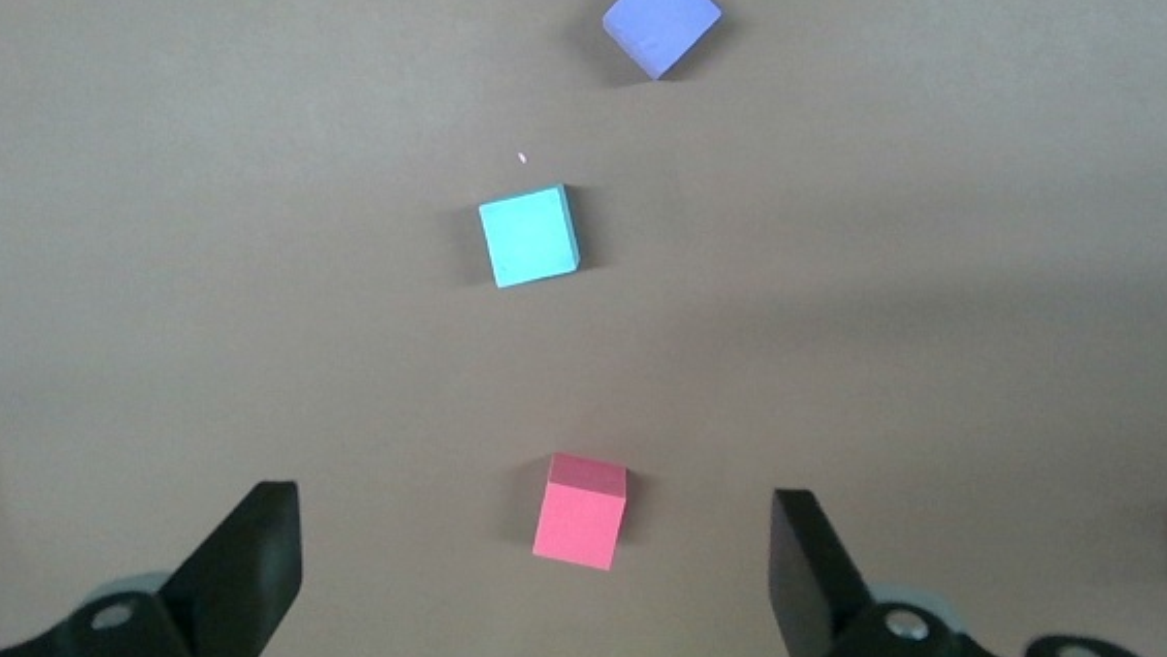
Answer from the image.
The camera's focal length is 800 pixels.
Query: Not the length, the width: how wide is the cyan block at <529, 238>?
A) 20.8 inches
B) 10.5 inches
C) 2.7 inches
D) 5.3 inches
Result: C) 2.7 inches
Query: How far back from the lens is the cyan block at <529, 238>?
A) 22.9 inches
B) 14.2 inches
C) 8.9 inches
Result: A) 22.9 inches
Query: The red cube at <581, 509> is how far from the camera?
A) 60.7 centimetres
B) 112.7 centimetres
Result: A) 60.7 centimetres
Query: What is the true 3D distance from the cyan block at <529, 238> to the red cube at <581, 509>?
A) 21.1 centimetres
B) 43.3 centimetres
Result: A) 21.1 centimetres
